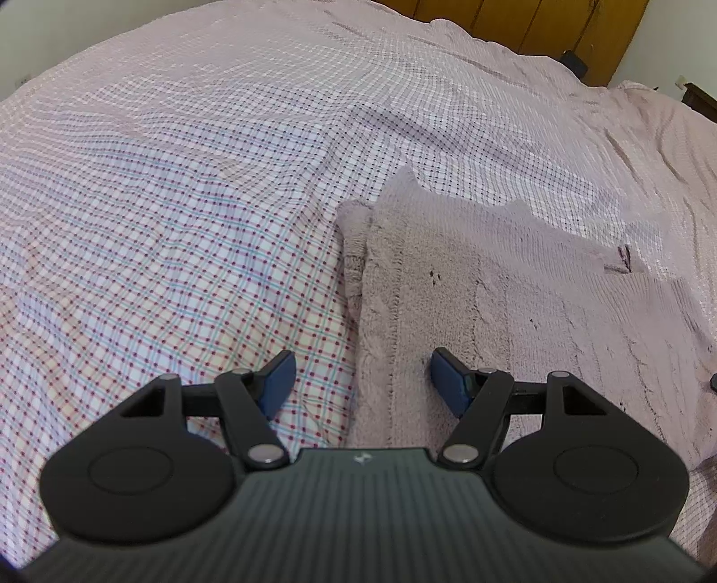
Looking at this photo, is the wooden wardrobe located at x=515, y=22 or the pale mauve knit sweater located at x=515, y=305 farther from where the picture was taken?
wooden wardrobe
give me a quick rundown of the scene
The gripper is over a bed covered with a small-checked sheet. A pale knit garment is laid out on it, partly behind the right finger. There's brown wooden furniture at the far end against a light wall.
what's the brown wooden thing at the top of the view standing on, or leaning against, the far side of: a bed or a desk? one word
Bed
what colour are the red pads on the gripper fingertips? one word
Blue
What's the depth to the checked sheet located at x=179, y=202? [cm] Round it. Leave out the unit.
20
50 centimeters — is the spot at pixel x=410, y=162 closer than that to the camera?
yes
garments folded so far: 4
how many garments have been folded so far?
4 garments have been folded so far.
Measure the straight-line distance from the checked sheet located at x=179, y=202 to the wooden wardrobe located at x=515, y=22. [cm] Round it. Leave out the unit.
271
